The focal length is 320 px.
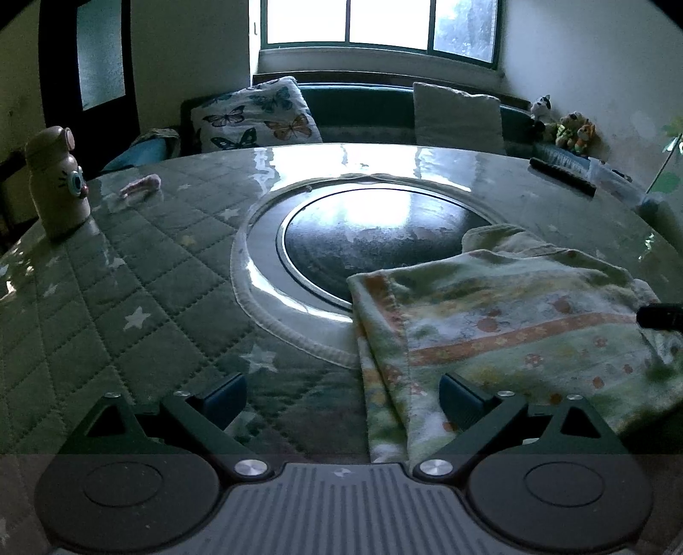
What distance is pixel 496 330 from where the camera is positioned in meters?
0.18

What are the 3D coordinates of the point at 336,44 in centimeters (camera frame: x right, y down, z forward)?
(-7.2, -205.9, 194.4)

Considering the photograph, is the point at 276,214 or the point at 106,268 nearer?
the point at 106,268

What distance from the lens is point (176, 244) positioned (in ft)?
0.90

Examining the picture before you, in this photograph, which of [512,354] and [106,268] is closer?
[512,354]

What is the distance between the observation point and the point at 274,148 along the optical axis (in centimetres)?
52.4

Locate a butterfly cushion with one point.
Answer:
(256, 115)

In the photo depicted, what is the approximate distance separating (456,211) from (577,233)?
17.9cm

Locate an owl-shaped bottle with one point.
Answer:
(58, 184)

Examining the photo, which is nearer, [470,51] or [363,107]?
[363,107]

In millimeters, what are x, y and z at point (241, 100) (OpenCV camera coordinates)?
(-537, -1034, 1349)

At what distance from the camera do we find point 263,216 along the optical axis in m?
0.32

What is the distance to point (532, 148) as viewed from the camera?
5.738 feet

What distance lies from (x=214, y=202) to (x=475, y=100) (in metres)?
1.85

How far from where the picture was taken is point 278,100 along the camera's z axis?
54.37 inches

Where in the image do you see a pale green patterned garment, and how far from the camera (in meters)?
[512,325], 0.181 meters

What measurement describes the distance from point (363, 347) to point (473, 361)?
2.49 inches

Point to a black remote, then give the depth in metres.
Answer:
[561,176], 0.521 metres

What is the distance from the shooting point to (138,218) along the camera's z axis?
1.054ft

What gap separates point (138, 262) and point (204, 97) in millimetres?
1814

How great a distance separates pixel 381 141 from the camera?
1.72 metres
